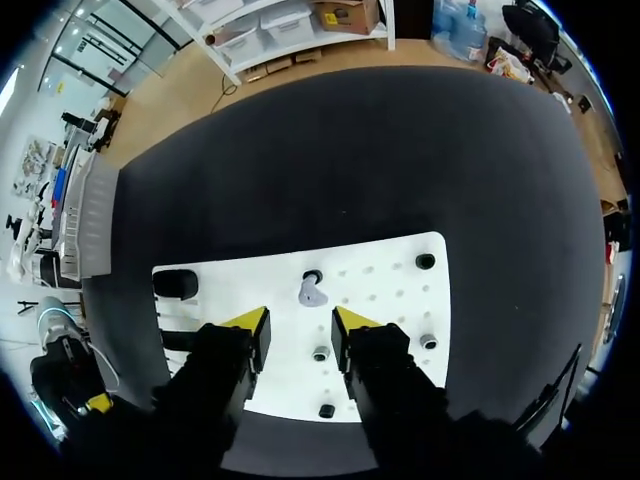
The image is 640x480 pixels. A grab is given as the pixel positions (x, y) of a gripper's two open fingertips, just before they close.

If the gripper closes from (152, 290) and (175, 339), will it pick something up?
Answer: No

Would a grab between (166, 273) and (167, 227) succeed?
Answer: No

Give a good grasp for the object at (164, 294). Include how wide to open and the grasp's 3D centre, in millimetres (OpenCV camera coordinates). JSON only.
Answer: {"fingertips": [[179, 258], [182, 307]], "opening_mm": 50, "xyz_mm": [-126, 50, 180]}

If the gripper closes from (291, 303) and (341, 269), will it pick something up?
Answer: Yes

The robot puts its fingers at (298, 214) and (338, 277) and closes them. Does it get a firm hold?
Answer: No

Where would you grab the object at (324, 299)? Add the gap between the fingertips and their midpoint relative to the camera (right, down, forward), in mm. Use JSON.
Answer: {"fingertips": [[294, 298], [338, 272]], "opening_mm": 36, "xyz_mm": [6, 36, 143]}

